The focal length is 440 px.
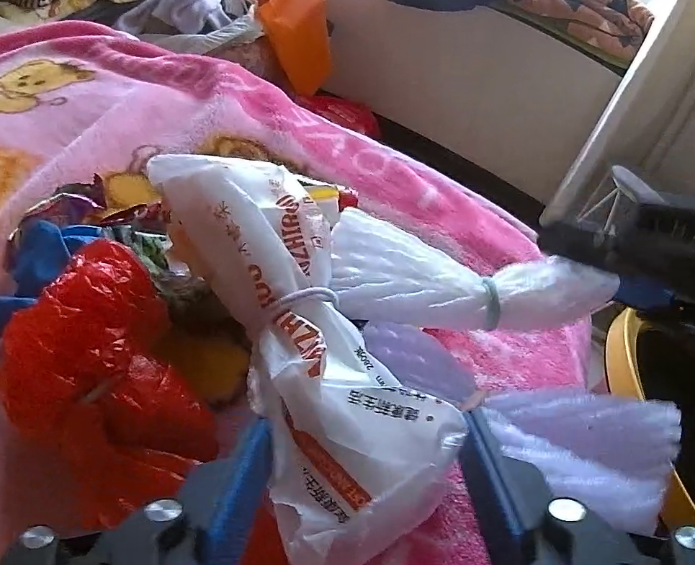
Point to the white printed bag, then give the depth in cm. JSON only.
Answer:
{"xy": [302, 323], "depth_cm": 12.8}

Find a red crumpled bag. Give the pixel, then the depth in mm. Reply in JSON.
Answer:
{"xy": [100, 352], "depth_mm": 116}

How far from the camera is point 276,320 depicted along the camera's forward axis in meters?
0.13

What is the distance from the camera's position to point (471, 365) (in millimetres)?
232

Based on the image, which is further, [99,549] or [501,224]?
[501,224]

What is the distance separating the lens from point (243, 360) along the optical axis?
0.631 feet

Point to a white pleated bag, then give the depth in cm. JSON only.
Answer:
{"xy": [417, 280], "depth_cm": 16.5}

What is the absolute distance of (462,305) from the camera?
16.4 centimetres

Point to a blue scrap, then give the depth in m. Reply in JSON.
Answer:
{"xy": [28, 273], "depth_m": 0.155}

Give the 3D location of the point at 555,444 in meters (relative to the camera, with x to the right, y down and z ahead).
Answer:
(0.067, 0.051, 0.125)

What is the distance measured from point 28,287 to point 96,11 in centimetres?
153.9

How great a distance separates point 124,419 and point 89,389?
14 mm

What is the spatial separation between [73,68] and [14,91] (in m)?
0.08

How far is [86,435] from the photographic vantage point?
0.11m

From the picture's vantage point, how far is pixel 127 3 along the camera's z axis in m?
1.19

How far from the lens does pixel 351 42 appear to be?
149.1cm

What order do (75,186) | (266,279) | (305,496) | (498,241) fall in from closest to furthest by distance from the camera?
(305,496)
(266,279)
(75,186)
(498,241)

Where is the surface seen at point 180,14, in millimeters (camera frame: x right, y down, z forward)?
(-510, -832, 1111)

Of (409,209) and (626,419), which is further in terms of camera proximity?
(409,209)

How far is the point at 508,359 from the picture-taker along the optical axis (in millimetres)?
243

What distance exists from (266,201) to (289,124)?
23.9cm
